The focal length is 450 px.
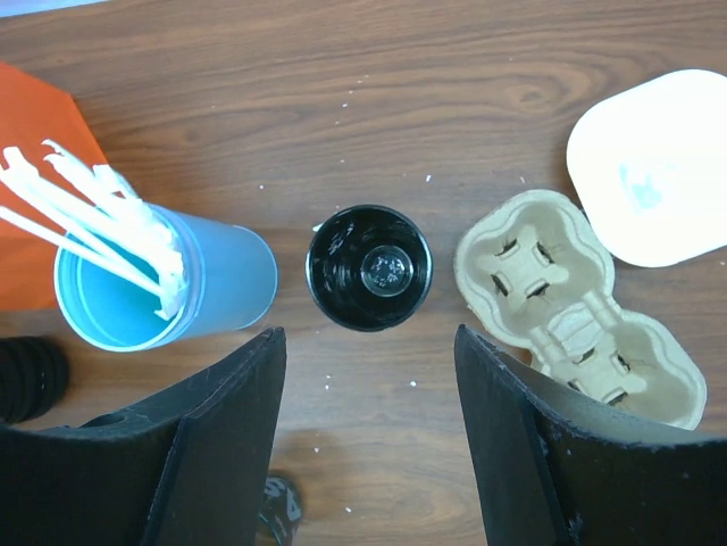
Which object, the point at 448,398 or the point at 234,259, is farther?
the point at 448,398

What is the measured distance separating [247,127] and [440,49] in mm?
206

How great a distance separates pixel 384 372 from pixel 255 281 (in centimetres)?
14.9

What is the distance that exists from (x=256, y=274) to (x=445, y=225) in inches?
7.10

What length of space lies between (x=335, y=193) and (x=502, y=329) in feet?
0.681

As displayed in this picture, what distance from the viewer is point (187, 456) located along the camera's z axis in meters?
0.071

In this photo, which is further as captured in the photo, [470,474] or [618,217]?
[470,474]

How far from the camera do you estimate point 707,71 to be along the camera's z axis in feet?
1.172

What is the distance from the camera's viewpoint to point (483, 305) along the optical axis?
1.111 ft

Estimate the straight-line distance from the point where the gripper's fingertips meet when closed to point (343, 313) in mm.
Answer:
182

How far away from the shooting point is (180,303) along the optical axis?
283mm

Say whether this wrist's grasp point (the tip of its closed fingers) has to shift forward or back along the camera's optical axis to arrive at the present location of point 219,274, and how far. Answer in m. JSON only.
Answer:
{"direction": "forward", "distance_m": 0.185}

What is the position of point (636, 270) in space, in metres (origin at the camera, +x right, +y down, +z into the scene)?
(0.235, -0.009, 0.394)

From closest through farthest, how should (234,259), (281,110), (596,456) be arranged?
(596,456), (234,259), (281,110)

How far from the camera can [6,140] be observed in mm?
345

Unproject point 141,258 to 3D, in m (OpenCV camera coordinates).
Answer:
(-0.182, -0.017, 0.350)

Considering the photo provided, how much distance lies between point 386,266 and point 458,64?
8.06 inches

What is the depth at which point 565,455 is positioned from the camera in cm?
6.4

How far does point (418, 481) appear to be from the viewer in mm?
424

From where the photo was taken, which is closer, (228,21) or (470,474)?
(470,474)

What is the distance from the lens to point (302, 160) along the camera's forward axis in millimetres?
445

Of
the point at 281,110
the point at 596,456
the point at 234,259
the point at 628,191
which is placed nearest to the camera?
the point at 596,456

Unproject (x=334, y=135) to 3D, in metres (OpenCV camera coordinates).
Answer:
(-0.037, -0.142, 0.440)

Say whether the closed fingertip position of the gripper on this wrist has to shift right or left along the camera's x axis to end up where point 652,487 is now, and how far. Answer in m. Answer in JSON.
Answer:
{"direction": "right", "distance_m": 0.033}

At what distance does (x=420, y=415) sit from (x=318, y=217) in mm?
215

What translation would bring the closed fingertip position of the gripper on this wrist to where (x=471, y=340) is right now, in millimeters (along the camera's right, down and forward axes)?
(30, -1, -22)

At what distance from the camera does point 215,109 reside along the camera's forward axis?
461 mm
